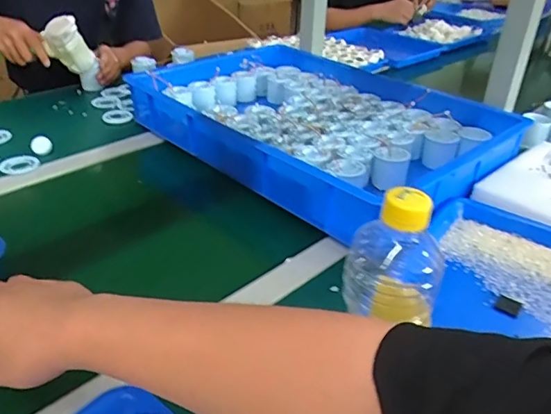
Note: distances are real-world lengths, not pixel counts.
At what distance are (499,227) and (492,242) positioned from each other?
0.038 meters

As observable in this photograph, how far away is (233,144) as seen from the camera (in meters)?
0.735

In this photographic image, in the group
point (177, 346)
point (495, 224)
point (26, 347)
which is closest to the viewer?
point (177, 346)

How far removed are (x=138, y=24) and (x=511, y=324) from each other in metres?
1.237

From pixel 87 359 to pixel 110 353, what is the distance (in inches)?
0.88

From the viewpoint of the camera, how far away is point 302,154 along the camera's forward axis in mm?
733

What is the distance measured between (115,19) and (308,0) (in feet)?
1.890

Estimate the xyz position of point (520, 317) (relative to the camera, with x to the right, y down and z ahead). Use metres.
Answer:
(0.270, 0.121, 0.540)

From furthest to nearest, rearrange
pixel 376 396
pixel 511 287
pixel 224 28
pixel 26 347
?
pixel 224 28 > pixel 511 287 > pixel 26 347 > pixel 376 396

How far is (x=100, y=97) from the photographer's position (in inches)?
41.22

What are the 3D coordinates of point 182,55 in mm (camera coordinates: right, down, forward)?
(-222, -360, 1170)

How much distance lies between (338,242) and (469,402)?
40.9 cm

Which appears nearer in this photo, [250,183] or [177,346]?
[177,346]

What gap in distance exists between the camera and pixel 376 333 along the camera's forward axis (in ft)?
0.891

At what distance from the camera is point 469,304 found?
0.558 meters

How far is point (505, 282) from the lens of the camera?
0.582 metres

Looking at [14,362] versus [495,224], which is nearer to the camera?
[14,362]

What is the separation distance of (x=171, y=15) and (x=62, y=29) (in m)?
1.096

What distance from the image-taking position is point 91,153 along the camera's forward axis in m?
0.832

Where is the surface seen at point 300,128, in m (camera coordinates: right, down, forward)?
(0.042, -0.128, 0.805)

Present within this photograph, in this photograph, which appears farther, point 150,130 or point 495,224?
point 150,130

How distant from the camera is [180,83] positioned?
3.229 feet

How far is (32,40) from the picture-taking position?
39.25 inches
